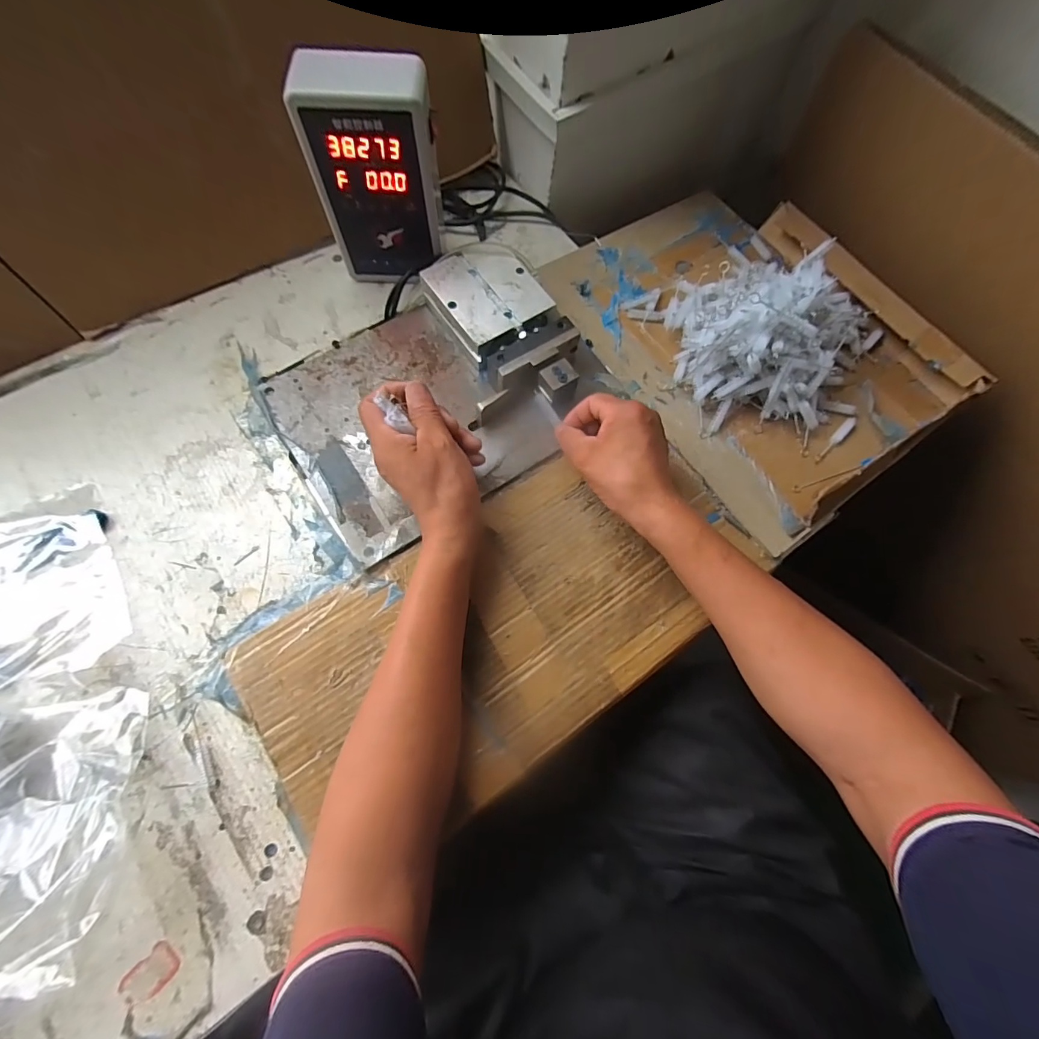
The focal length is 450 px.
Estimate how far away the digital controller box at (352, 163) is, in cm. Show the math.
Edge pixels: (350, 50), (377, 281)
Real span ≈ 22.4 cm
Span in pixels = √((377 - 350)² + (281 - 50)²) = 233 px
Distance from the camera = focal length × real span / span in pixels = 450 × 22.4 / 233 = 43.3 cm
